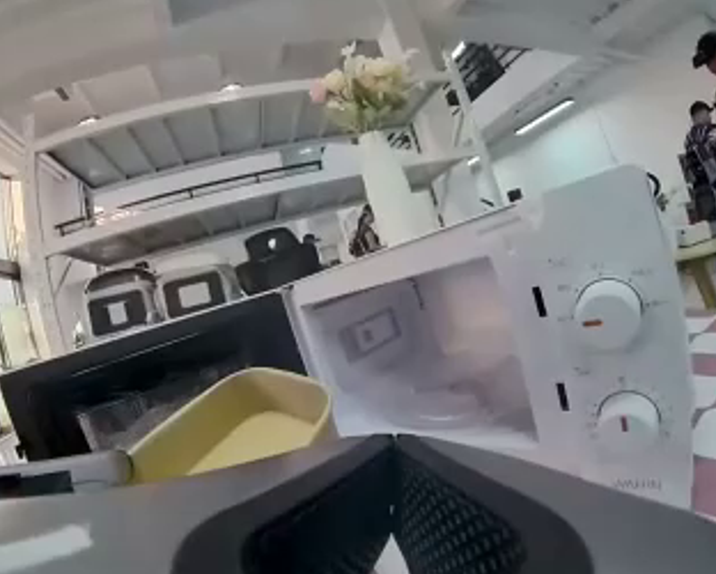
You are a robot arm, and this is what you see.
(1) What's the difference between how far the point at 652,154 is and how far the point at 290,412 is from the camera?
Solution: About 2789 mm
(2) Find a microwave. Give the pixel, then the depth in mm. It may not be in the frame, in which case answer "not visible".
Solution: 572,317, 193 mm
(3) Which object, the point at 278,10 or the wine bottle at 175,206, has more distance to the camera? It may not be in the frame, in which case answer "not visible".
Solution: not visible
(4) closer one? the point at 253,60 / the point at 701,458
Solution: The point at 701,458
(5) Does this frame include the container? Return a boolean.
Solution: True
